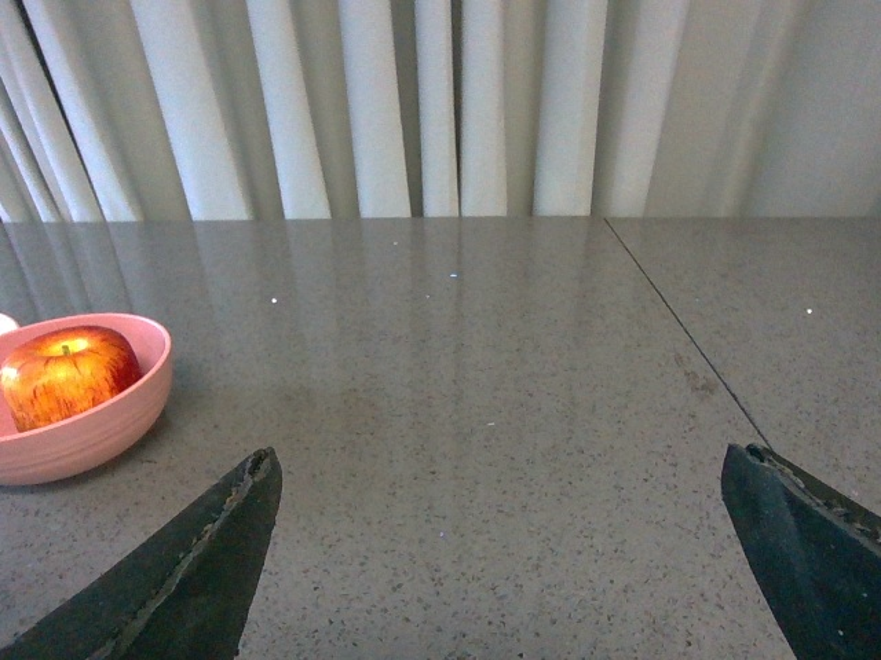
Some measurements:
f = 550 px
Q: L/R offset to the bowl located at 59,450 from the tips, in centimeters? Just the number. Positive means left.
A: 20.3
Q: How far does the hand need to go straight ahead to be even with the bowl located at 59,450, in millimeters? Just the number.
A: 134
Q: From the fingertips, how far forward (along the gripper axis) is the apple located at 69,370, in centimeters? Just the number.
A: 17.5
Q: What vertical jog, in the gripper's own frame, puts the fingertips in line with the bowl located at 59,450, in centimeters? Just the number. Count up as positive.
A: -11.9
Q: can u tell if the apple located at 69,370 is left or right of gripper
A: left
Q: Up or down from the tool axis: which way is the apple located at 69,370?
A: down
